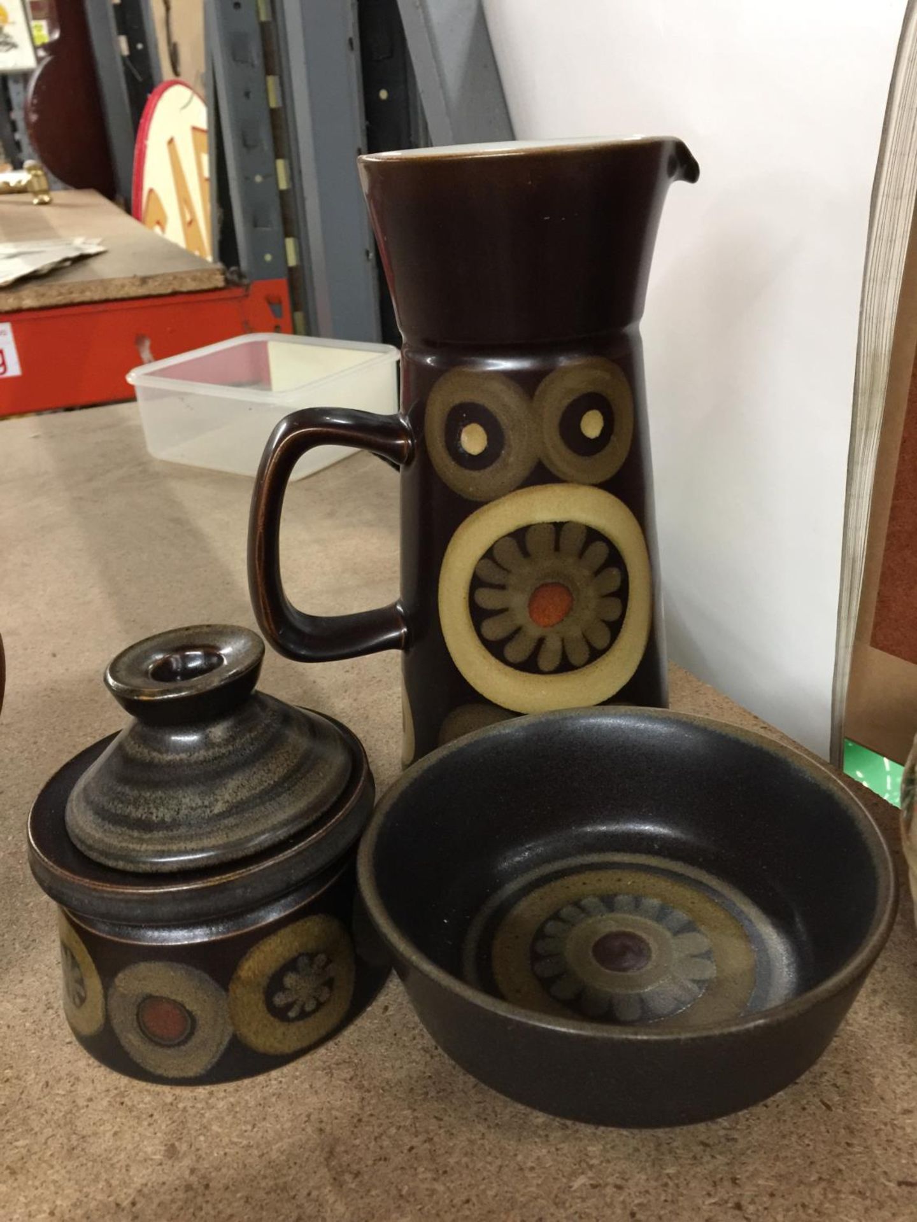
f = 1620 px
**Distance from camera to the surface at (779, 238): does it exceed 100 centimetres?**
no

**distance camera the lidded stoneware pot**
48.7 centimetres

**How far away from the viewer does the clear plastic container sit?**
110.1 centimetres

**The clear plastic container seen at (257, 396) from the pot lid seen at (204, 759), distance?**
62.8 centimetres

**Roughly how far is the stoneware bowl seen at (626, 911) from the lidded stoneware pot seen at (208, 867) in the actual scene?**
14.4 centimetres

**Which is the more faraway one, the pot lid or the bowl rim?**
the pot lid

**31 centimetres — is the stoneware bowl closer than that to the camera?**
no

